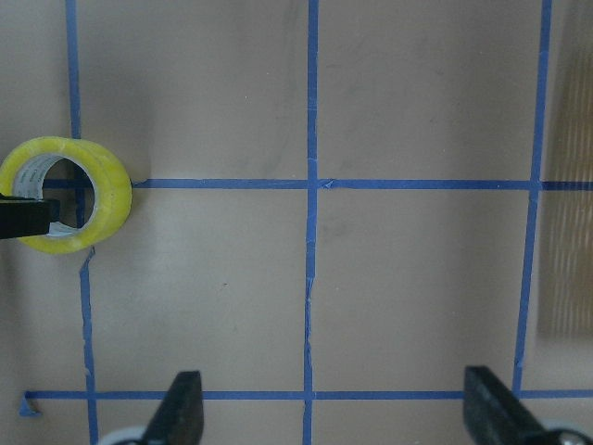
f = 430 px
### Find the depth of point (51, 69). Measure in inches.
17.3 in.

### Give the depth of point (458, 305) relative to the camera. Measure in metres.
0.478 m.

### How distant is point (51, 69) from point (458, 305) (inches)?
19.7 in.

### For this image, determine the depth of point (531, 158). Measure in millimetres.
457 mm.

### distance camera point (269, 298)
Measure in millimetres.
474 mm.

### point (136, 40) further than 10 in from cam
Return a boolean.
True

